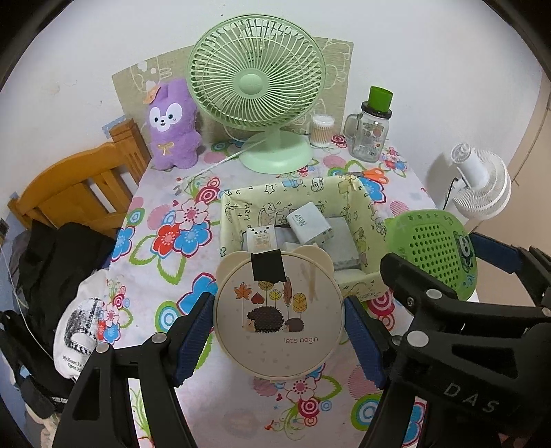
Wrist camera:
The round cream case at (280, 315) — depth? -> 10.9 centimeters
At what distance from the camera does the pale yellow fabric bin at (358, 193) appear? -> 28.0 centimeters
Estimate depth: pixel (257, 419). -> 19.7 centimeters
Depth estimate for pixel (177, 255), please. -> 33.1 centimeters
